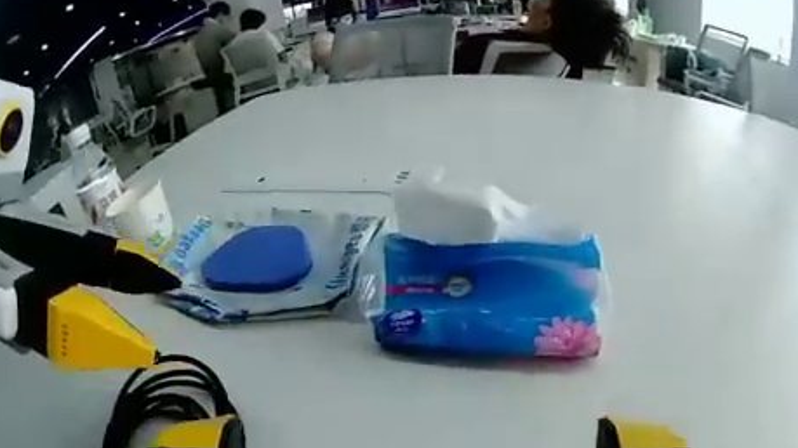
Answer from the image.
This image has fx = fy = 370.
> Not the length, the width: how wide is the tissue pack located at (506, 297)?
64 millimeters
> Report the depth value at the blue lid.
293 millimeters
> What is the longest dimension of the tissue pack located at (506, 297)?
130 millimeters
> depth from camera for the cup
288 millimeters
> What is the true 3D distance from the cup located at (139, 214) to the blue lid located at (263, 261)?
150 millimeters
